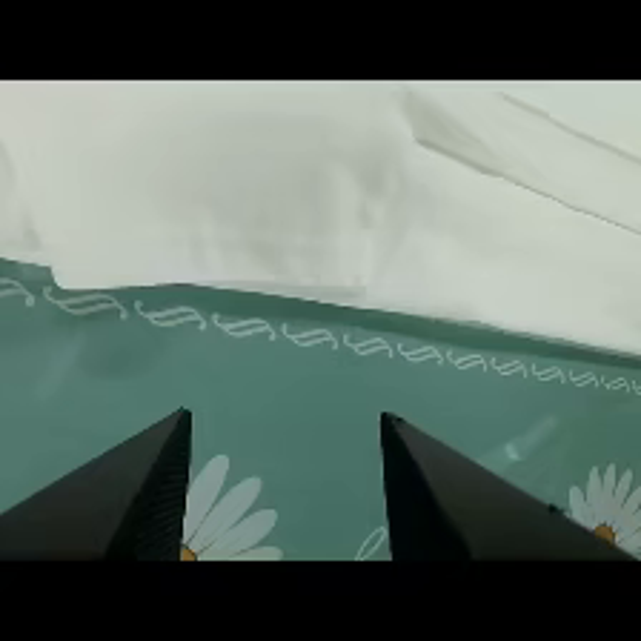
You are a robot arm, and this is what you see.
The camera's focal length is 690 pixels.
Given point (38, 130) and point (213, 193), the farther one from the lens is point (213, 193).
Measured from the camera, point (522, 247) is 38.6 centimetres away.
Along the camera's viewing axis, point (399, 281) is 34.2 centimetres out.
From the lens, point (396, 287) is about 34.1 centimetres away.
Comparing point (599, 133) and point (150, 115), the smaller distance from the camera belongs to point (150, 115).
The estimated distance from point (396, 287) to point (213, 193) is 10.6 centimetres.
